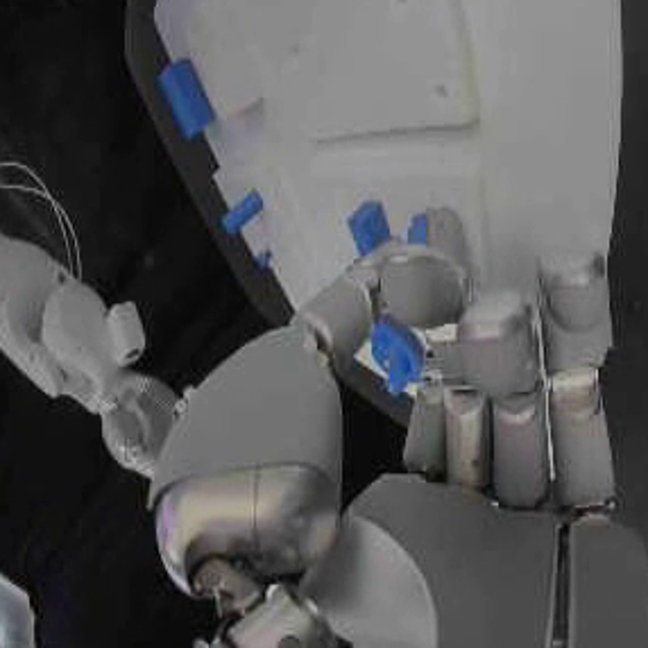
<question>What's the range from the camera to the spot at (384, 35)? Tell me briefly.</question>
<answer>Around 95 millimetres.</answer>
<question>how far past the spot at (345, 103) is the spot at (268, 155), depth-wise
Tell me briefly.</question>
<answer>102 millimetres behind.</answer>
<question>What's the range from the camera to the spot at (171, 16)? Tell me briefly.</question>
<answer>Looks like 225 millimetres.</answer>
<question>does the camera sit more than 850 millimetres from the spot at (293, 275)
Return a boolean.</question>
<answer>false</answer>
